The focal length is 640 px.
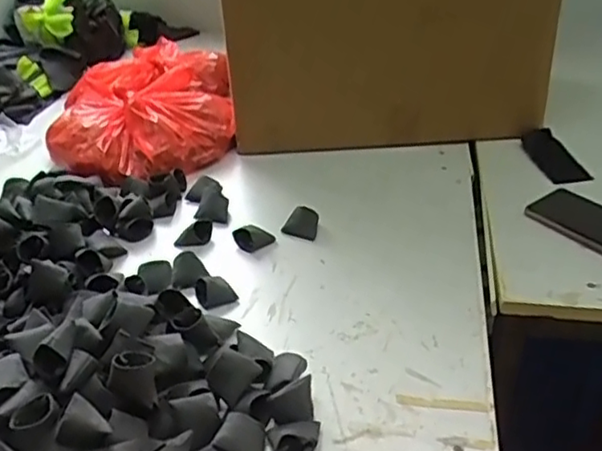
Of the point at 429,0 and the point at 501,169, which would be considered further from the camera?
the point at 501,169

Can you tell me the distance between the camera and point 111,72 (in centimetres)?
103.1

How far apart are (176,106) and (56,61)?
0.39 m

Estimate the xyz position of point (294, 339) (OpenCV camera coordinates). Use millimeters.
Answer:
(-6, 110, 613)

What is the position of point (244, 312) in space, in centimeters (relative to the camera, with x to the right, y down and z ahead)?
(-5.9, 9.0, 66.1)

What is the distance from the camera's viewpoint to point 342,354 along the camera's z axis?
1.961ft

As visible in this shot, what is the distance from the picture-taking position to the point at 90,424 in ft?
1.54

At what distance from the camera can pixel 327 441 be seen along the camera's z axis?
522 millimetres

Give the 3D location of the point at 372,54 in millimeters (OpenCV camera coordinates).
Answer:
(112, -268, 1001)

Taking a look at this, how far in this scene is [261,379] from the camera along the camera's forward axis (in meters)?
0.57

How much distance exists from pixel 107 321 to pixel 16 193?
1.221 ft

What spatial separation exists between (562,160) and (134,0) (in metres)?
1.07

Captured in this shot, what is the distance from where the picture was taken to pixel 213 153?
2.988ft

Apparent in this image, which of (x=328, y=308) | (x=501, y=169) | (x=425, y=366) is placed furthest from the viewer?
(x=501, y=169)

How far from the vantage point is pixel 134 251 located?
2.506 ft

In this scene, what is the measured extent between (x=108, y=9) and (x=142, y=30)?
105mm

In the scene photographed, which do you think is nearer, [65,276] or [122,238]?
[65,276]

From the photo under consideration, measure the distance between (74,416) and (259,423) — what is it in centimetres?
14.2

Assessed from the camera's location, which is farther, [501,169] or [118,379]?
[501,169]

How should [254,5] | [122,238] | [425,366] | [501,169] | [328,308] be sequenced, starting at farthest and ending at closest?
[254,5]
[501,169]
[122,238]
[328,308]
[425,366]

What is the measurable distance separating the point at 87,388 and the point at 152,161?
1.420 feet

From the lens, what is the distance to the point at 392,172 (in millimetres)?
904

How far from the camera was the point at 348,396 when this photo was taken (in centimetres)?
56.2
